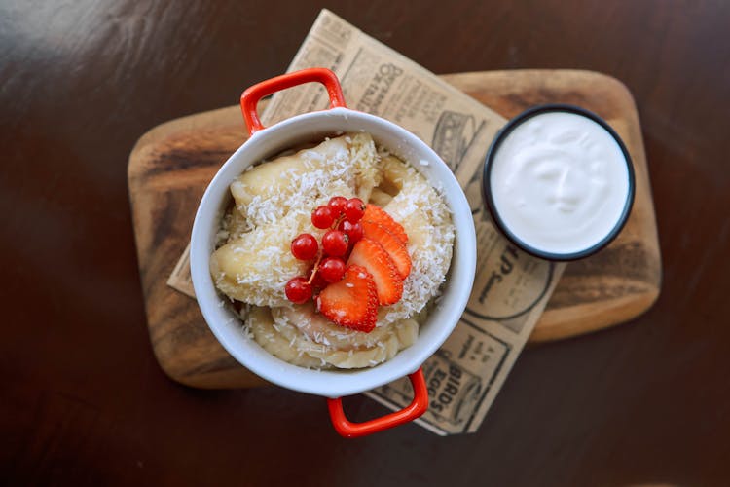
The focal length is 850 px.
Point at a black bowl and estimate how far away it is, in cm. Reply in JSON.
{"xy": [492, 203], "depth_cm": 44.4}
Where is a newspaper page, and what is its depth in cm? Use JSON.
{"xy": [463, 153], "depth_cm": 47.0}
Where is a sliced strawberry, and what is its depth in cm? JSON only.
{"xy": [351, 300], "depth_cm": 37.7}
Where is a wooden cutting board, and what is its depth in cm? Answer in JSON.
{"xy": [222, 132], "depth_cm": 46.9}
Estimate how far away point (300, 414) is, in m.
0.50
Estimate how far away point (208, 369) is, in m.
0.47
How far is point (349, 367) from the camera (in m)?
0.40
